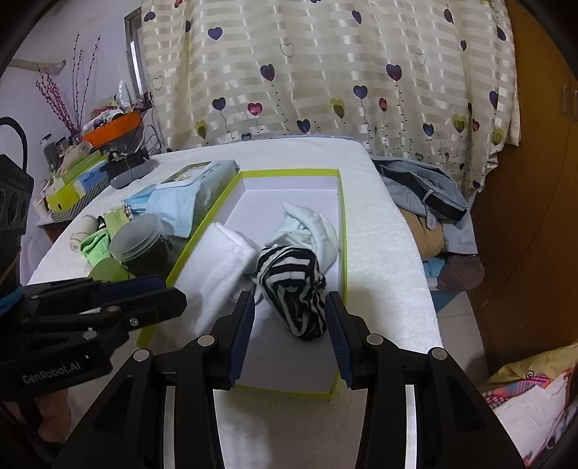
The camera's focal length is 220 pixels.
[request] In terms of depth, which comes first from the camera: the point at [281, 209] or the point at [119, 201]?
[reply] the point at [281, 209]
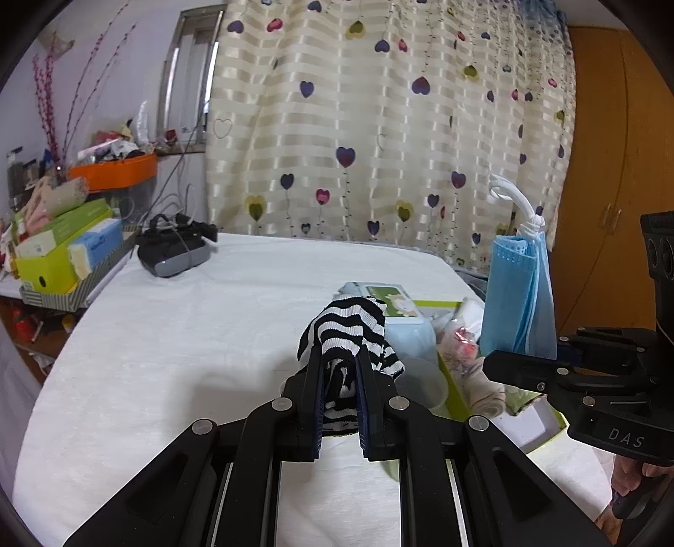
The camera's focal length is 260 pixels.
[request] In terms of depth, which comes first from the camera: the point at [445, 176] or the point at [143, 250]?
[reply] the point at [143, 250]
